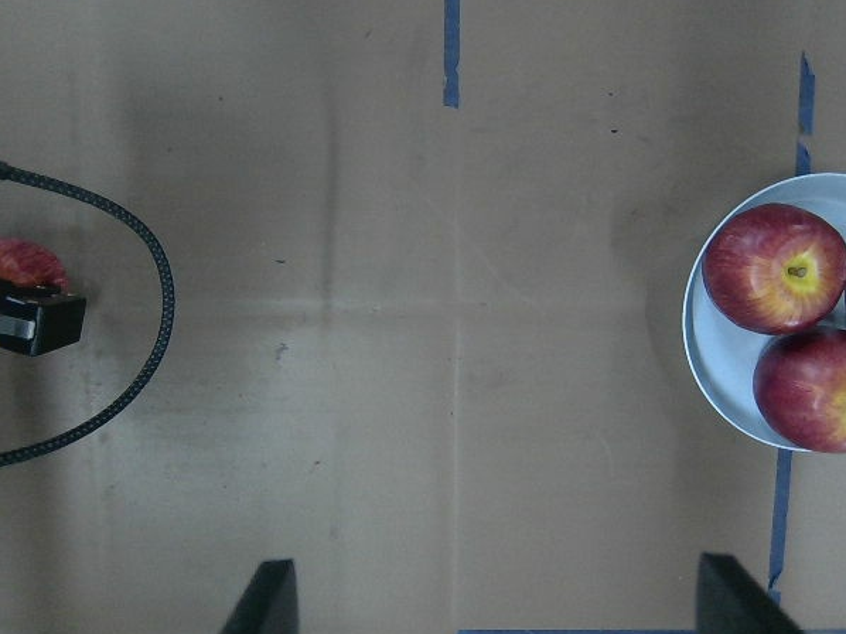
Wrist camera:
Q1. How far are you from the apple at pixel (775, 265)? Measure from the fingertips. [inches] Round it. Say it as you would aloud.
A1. twelve inches

